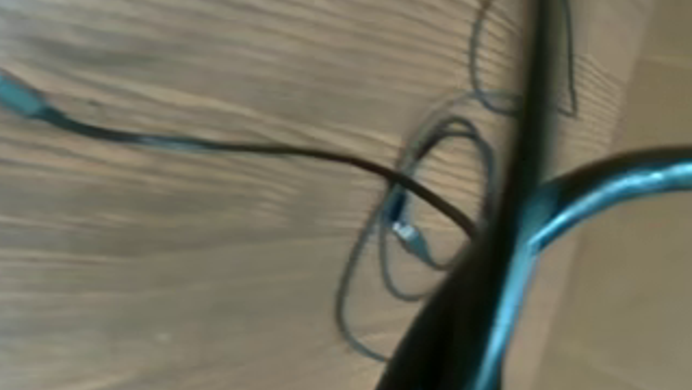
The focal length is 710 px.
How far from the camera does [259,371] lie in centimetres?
48.7

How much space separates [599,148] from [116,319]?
64.4cm

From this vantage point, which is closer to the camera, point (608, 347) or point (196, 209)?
point (196, 209)

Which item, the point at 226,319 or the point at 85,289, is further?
the point at 226,319

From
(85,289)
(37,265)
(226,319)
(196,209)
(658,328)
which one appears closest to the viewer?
(37,265)

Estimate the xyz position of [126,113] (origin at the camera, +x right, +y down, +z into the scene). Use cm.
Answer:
(-10.8, -3.9, 36.1)

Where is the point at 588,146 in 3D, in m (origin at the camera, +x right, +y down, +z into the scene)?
(0.285, -0.057, 0.821)

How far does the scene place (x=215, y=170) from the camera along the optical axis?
0.413 m

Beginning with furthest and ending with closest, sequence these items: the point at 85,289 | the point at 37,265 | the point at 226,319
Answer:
the point at 226,319, the point at 85,289, the point at 37,265

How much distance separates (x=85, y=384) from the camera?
0.383m

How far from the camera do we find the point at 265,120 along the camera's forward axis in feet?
1.419

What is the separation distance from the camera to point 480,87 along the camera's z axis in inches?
23.81

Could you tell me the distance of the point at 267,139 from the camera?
1.438 ft

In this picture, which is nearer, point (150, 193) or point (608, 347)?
point (150, 193)

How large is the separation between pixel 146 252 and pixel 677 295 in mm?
667

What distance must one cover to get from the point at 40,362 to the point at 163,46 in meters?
0.172

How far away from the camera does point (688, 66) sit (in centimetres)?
82.7

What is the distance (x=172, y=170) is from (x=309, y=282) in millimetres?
151

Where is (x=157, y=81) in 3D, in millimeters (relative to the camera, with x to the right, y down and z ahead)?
(-94, -56, 370)

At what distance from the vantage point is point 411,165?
556 millimetres

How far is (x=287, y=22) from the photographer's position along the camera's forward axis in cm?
42.5

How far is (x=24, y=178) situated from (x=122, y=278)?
0.079 metres

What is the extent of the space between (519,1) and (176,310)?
1.294ft
